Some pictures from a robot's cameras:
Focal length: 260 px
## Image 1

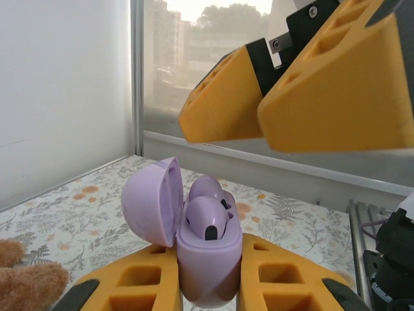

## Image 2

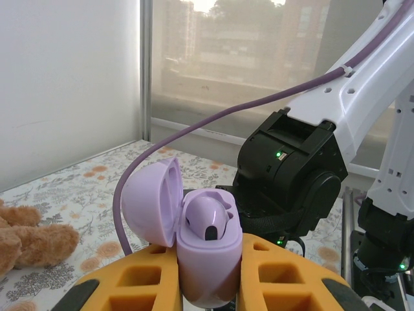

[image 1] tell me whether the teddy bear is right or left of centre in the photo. Left.
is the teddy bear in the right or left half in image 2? Left.
